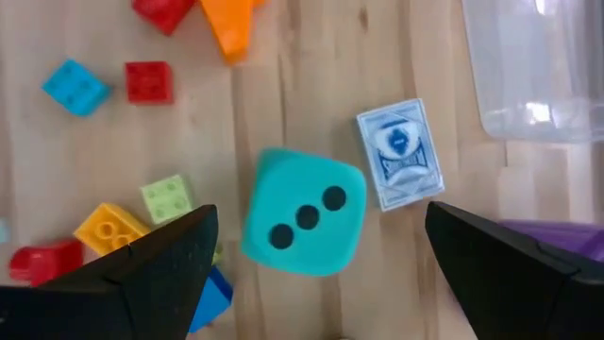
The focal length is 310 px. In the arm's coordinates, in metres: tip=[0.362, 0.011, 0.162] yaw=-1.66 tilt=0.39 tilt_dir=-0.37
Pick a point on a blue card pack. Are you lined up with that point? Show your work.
Blue card pack: at (401, 154)
Going straight down, the gripper lands at: (299, 198)
Offset right in the image ≈ 0.103 m
Offset up in the image ≈ 0.035 m
Image right, in the arm's axes = (cos(yaw), sin(yaw)) = (cos(-1.66), sin(-1.66)) = (-0.089, -0.996)
Image up, in the arm's axes = (-sin(yaw), cos(yaw)) = (0.996, -0.089)
Move = offset right × image right + offset up × image up = 0.103 × (-0.089, -0.996) + 0.035 × (0.996, -0.089) = (0.026, -0.106) m
Target = tip + move = (0.362, 0.011) + (0.026, -0.106) = (0.388, -0.095) m
Length of the move = √(0.026² + (-0.106)²) = 0.109 m
Lined up (within 0.02 m)? 0.109 ≥ 0.02, so no
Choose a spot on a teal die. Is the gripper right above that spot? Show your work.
Teal die: at (304, 225)
Going straight down, the gripper lands at: (299, 198)
Offset right in the image ≈ 0.004 m
Offset up in the image ≈ -0.018 m
Image right, in the arm's axes = (cos(yaw), sin(yaw)) = (cos(-1.66), sin(-1.66)) = (-0.089, -0.996)
Image up, in the arm's axes = (-sin(yaw), cos(yaw)) = (0.996, -0.089)
Move = offset right × image right + offset up × image up = 0.004 × (-0.089, -0.996) + (-0.018) × (0.996, -0.089) = (-0.018, -0.002) m
Target = tip + move = (0.362, 0.011) + (-0.018, -0.002) = (0.344, 0.009) m
Length of the move = √((-0.018)² + (-0.002)²) = 0.018 m
Lined up (within 0.02 m)? 0.018 < 0.02, so yes
